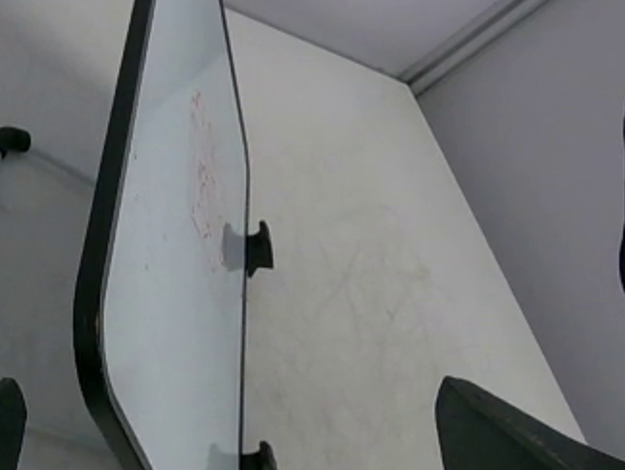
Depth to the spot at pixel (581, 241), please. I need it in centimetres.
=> 86 cm from the camera.
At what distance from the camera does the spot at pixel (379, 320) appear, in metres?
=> Close to 0.59 m.
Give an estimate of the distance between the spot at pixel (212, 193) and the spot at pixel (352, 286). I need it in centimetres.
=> The distance is about 26 cm.
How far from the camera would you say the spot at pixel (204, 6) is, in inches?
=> Maybe 14 in.
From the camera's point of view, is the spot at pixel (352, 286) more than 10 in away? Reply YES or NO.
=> YES
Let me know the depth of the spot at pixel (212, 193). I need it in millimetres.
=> It's 337 mm away.
